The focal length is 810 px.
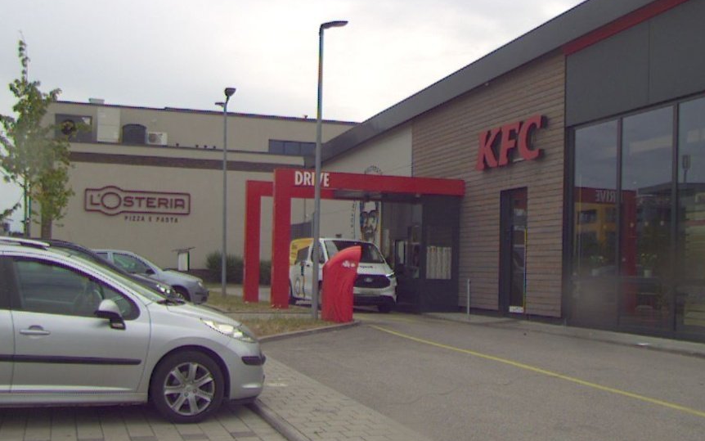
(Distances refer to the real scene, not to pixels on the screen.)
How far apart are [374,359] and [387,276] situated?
10275 millimetres

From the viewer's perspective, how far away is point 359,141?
95.7ft

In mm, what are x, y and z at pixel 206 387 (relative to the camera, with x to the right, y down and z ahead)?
(-1287, 1404, 6950)

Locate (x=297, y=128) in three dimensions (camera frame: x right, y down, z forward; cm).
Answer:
(-343, -543, 4934)

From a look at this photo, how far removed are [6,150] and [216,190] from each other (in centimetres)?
2808

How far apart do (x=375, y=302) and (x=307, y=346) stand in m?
9.47

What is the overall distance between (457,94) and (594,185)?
15.6ft

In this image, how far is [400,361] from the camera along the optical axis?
1073 centimetres

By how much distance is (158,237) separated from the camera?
140 ft

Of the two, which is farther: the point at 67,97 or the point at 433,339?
the point at 67,97

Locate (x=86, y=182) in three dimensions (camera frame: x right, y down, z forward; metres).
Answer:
(-13.95, -1.95, 41.50)

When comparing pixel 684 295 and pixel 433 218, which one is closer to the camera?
pixel 433 218

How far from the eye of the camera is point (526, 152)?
1836cm

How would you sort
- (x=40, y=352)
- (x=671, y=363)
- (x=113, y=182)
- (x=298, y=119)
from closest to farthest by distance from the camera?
1. (x=40, y=352)
2. (x=671, y=363)
3. (x=113, y=182)
4. (x=298, y=119)

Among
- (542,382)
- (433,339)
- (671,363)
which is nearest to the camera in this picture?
(542,382)

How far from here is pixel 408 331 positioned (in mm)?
14360

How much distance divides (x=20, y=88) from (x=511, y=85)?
11.1 meters

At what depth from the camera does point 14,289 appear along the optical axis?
20.8 feet

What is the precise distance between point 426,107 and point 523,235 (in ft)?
20.8

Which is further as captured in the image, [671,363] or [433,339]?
[433,339]

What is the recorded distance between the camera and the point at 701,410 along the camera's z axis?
7868 millimetres

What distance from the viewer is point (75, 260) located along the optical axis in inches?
262

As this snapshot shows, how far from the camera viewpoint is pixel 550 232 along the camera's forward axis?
17698 millimetres
